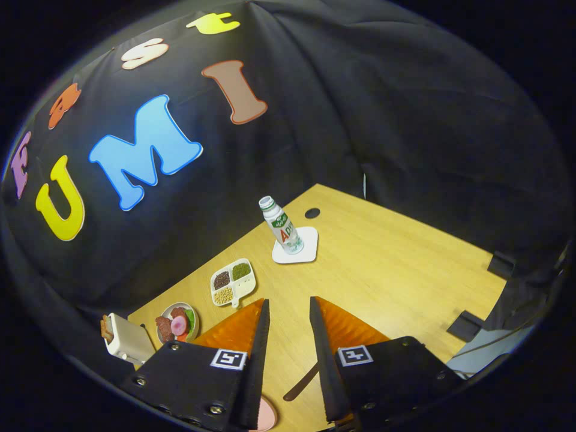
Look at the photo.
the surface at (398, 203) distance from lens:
64.2 centimetres
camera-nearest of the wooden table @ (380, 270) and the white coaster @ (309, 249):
the wooden table
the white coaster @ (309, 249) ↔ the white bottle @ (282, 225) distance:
11.6 centimetres
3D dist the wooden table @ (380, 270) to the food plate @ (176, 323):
56.9 centimetres
